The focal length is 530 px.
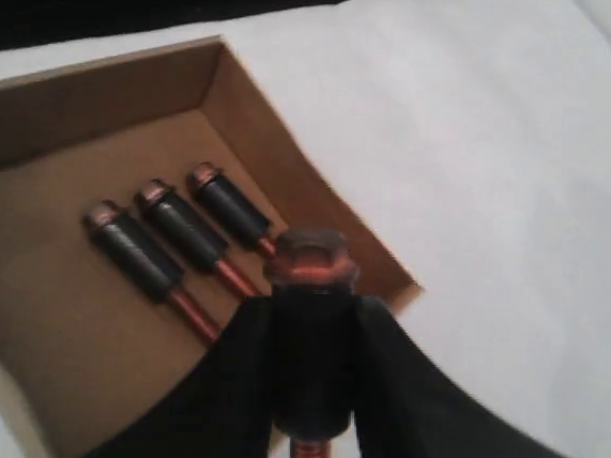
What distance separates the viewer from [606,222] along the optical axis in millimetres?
410

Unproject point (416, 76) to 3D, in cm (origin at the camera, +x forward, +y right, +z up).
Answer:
(37.6, 8.0, 11.0)

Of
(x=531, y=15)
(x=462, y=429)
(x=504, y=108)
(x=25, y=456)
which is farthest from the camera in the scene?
(x=531, y=15)

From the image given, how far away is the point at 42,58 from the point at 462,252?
246 mm

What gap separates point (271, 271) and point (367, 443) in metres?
0.037

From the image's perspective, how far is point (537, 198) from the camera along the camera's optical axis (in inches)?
14.98

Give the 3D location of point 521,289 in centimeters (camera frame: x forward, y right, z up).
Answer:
(32.8, 13.2, -3.7)

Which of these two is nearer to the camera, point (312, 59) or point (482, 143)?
point (312, 59)

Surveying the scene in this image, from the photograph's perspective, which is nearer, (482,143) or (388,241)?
(388,241)

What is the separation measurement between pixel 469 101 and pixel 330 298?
33.5 cm

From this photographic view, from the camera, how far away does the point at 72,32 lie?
25.3cm

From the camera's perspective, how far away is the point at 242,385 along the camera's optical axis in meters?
0.082

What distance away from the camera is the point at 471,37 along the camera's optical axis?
44.1 centimetres

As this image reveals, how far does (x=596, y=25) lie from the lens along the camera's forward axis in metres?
0.569

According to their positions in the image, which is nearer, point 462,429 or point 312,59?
point 462,429

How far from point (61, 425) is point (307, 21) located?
0.273 metres

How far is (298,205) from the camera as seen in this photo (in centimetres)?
24.3

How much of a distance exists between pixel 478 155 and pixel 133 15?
0.241 metres

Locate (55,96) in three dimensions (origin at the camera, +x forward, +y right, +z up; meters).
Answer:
(0.191, -0.091, 0.048)

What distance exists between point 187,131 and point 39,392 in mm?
129

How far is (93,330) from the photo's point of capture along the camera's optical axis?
19.6cm

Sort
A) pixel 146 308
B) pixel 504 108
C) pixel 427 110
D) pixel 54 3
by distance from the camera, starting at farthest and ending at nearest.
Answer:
pixel 504 108, pixel 427 110, pixel 54 3, pixel 146 308

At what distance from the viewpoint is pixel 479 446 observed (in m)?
0.065
